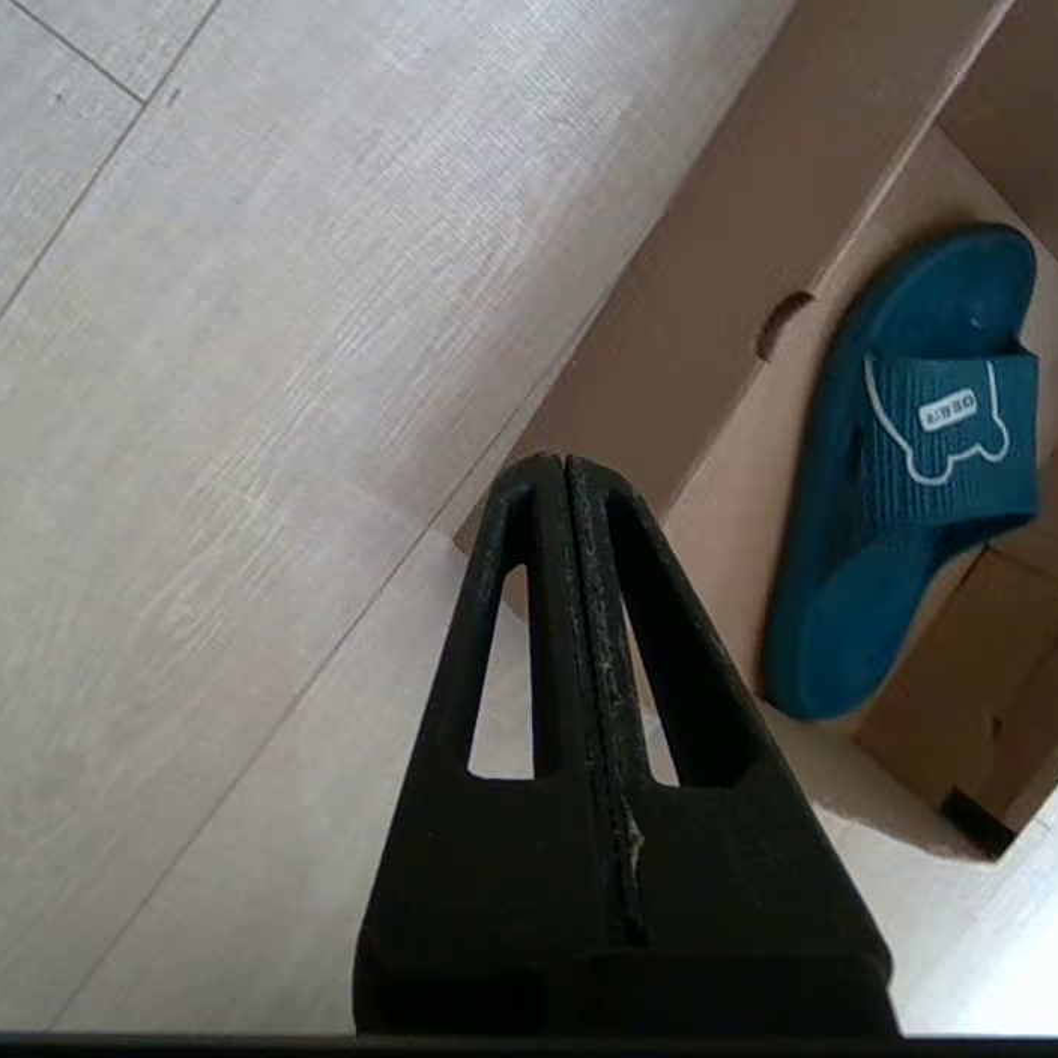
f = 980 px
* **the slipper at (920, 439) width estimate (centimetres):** 12.1
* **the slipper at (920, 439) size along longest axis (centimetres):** 25.0
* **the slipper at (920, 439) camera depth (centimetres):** 48.0
